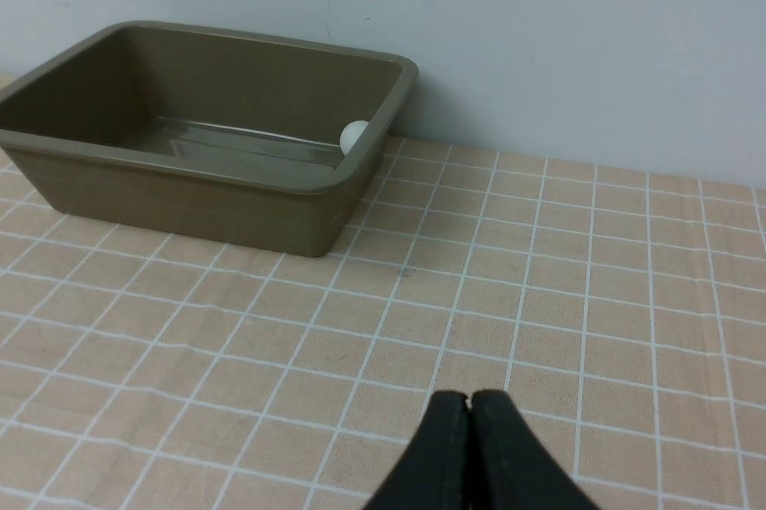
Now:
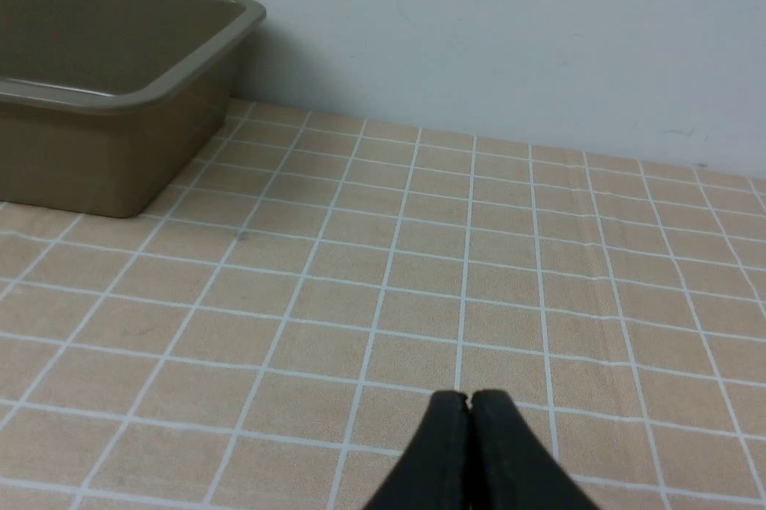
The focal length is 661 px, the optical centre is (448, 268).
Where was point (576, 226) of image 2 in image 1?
[687, 260]
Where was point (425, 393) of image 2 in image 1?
[553, 418]
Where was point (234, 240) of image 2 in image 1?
[398, 276]
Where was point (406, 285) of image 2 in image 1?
[536, 320]
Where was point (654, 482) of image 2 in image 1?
[740, 505]
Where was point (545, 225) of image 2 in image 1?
[658, 259]
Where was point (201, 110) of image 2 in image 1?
[368, 163]
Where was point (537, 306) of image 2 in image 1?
[649, 341]
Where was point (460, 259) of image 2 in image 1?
[582, 294]
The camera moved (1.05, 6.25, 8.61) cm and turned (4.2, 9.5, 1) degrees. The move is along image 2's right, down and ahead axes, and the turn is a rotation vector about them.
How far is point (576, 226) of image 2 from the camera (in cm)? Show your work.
In image 1: (687, 260)
Lens distortion: small
Without the rotation = (687, 260) rotated by (-4.2, -9.5, -1) degrees = (570, 305)
Shift in y = 305 − 226 = 79 px
Pixels from centre = 305 − 268 = 37 px
Depth = (focal length × move down − pixels from centre × move ahead) ÷ shift = (661 × 6.25 − 37 × 8.61) ÷ 79 = (4131.25 − 318.57) ÷ 79 = 3812.68 ÷ 79 = 48.3 cm
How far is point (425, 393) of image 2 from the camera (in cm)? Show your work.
In image 1: (553, 418)
Lens distortion: small
Without the rotation = (553, 418) rotated by (-4.2, -9.5, -1) degrees = (446, 467)
Shift in y = 467 − 393 = 74 px
Pixels from centre = 467 − 268 = 199 px
Depth = (focal length × move down − pixels from centre × move ahead) ÷ shift = (661 × 6.25 − 199 × 8.61) ÷ 74 = (4131.25 − 1713.39) ÷ 74 = 2417.86 ÷ 74 = 32.7 cm
